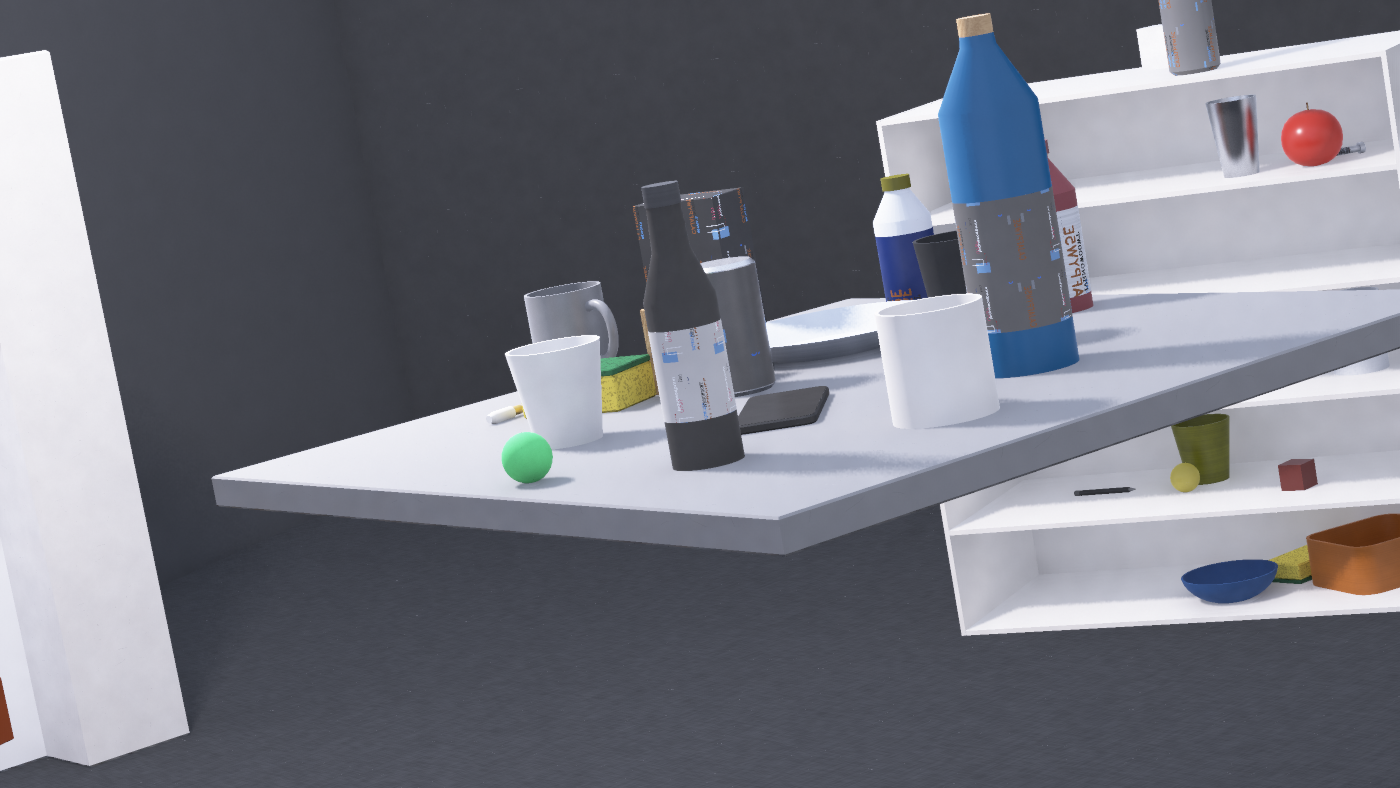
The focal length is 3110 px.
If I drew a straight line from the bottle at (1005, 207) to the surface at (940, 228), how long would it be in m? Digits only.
1.93
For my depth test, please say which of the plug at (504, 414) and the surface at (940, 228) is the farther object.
surface at (940, 228)
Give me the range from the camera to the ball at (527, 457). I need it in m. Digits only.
2.57
